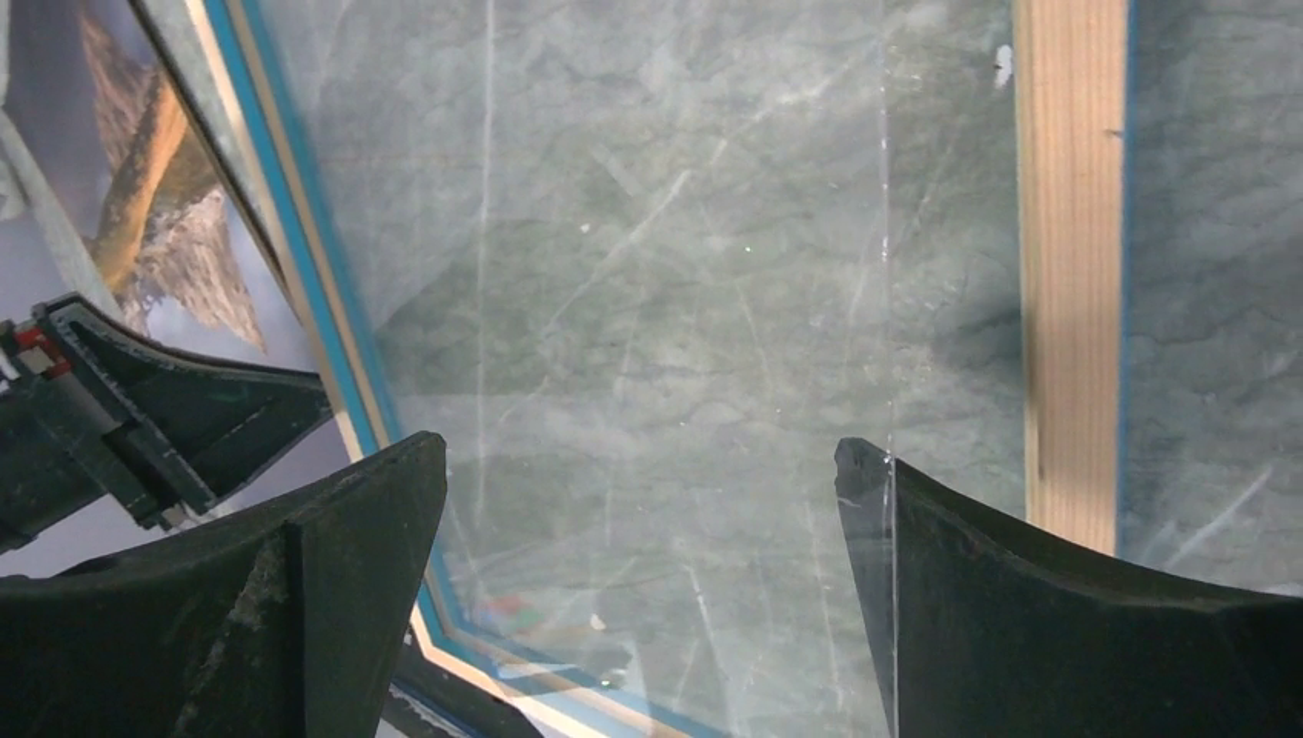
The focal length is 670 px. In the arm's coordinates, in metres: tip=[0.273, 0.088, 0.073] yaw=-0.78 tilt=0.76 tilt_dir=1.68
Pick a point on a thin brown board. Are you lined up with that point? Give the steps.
Thin brown board: pixel (1070, 275)
Where the gripper would land, going straight down: (776, 357)
Gap right in the image ≈ 0.070 m
Gap up in the image ≈ 0.039 m
Image right, in the arm's axes = (cos(yaw), sin(yaw)) = (cos(-0.78), sin(-0.78)) = (0.711, -0.703)
Image up, in the arm's axes = (-sin(yaw), cos(yaw)) = (0.703, 0.711)
Move = gap right × image right + gap up × image up = 0.070 × (0.711, -0.703) + 0.039 × (0.703, 0.711) = (0.077, -0.021) m
New position = tip + move = (0.273, 0.088) + (0.077, -0.021) = (0.350, 0.067) m
Length of the move = √(0.077² + (-0.021)²) = 0.080 m
Lined up (within 0.02 m)? 0.080 ≥ 0.02, so no
